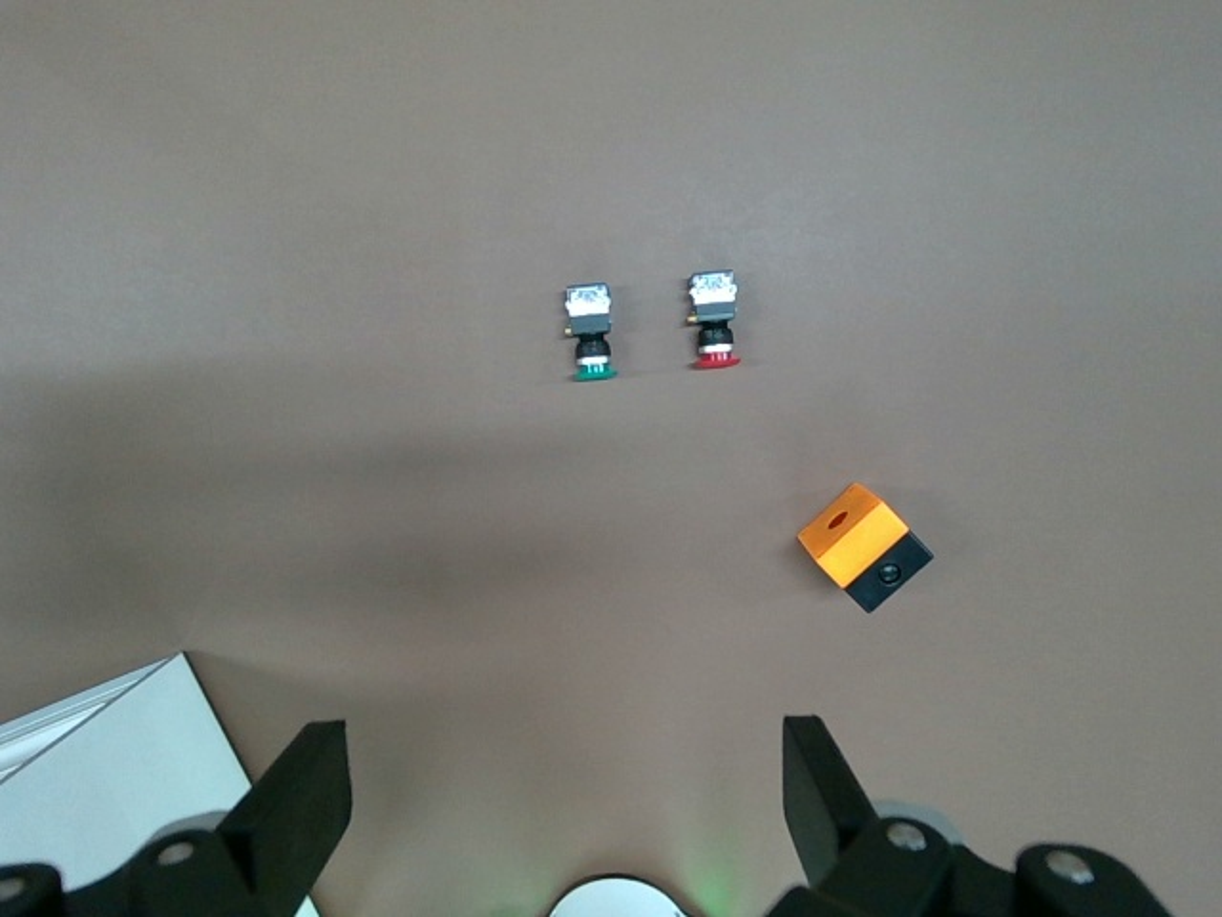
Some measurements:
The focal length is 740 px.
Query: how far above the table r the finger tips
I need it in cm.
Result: ~49.6 cm.
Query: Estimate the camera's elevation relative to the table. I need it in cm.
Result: ~64.5 cm.
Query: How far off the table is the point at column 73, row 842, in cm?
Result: ~19.6 cm.
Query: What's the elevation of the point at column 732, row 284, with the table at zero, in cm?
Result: ~2.6 cm.
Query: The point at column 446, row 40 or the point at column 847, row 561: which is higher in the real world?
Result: The point at column 847, row 561.
